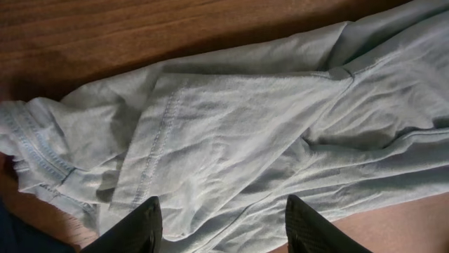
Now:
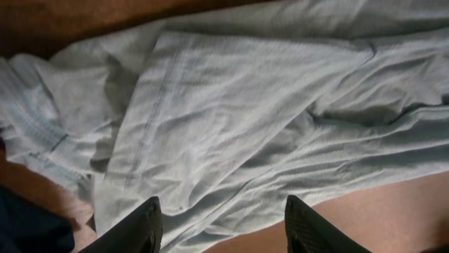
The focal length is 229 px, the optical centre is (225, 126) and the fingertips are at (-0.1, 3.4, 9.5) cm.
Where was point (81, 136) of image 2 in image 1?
[88, 170]
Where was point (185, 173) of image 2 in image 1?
[186, 201]
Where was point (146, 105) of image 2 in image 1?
[148, 140]
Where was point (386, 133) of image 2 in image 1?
[381, 157]
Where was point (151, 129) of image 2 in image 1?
[153, 162]
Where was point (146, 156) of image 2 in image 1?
[149, 187]
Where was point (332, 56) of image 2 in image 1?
[315, 86]
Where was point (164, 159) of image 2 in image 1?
[165, 189]
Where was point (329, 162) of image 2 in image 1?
[327, 186]
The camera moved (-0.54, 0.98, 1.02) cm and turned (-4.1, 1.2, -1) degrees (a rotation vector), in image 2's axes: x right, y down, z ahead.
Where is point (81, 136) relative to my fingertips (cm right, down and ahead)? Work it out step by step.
In image 1: (88, 170)
Lens distortion: small
Corrected for the turn = (88, 170) rotated by (4.1, -1.2, 1) degrees = (82, 151)
Shift in y = 151 - 136 = 15 px
Pixels from centre = 151 - 126 = 25 px
Depth = (focal length * move down - pixels from centre * move ahead) / shift = (229 * 0.98 - 25 * 1.02) / 15 = (224.42 - 25.5) / 15 = 198.92 / 15 = 13.3 cm
Right of the camera = (x - centre x) * depth / focal length = (81 - 225) * 13.3 / 229 = -8.4 cm
Down from the camera = (y - centre y) * depth / focal length = (136 - 126) * 13.3 / 229 = 0.6 cm
Offset = (right, down, depth) - fingertips = (-8.4, 0.6, 13.3) - (-0.1, 3.4, 9.5) = (-8.3, -2.8, 3.8) cm
Between the fingers? no
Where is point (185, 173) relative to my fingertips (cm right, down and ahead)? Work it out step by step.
In image 1: (186, 201)
Lens distortion: small
Corrected for the turn = (186, 201) rotated by (4.1, -1.2, 1) degrees = (181, 183)
Shift in y = 183 - 173 = 10 px
Pixels from centre = 183 - 126 = 57 px
Depth = (focal length * move down - pixels from centre * move ahead) / shift = (229 * 0.98 - 57 * 1.02) / 10 = (224.42 - 58.14) / 10 = 166.28 / 10 = 16.6 cm
Right of the camera = (x - centre x) * depth / focal length = (185 - 225) * 16.6 / 229 = -2.9 cm
Down from the camera = (y - centre y) * depth / focal length = (173 - 126) * 16.6 / 229 = 3.4 cm
Offset = (right, down, depth) - fingertips = (-2.9, 3.4, 16.6) - (-0.1, 3.4, 9.5) = (-2.8, 0.0, 7.1) cm
Between the fingers? no
